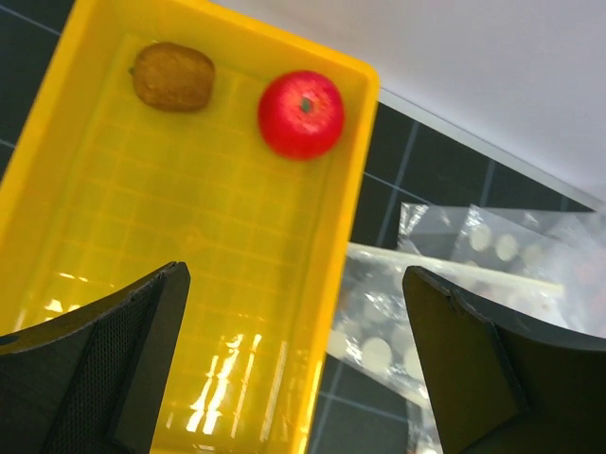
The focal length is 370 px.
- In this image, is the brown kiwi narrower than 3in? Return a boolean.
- true
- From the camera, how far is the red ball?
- About 11.7in from the camera.
